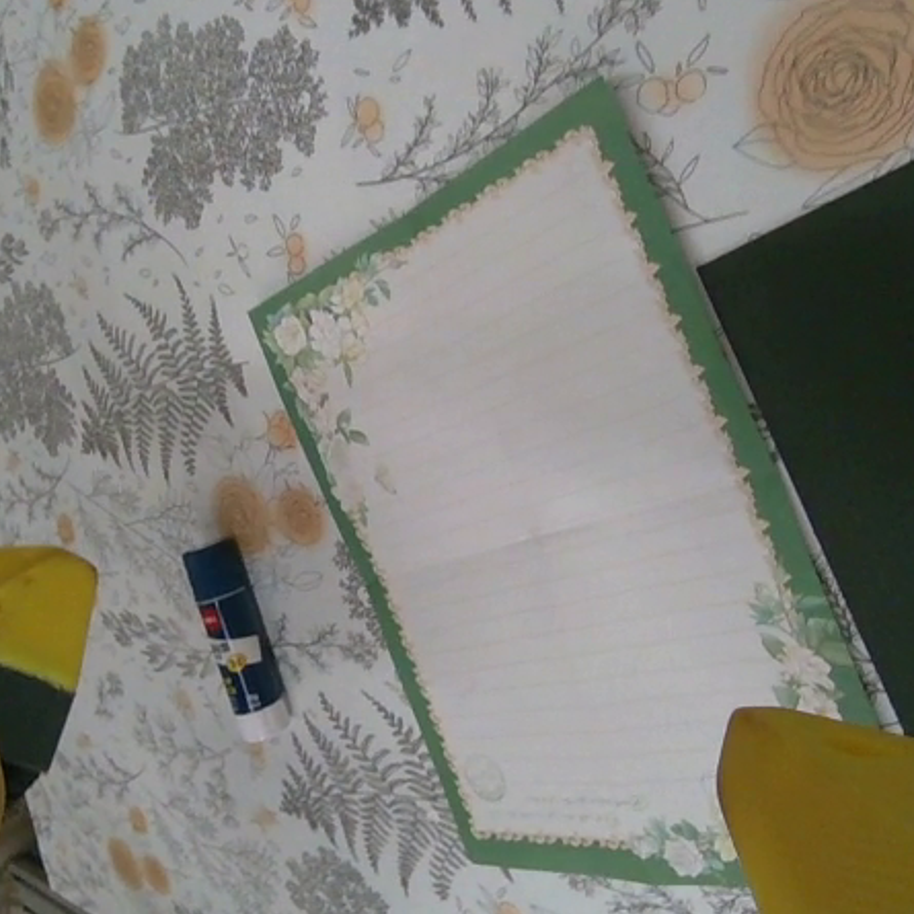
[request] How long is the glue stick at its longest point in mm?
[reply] 96
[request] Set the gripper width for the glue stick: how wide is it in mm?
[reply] 27
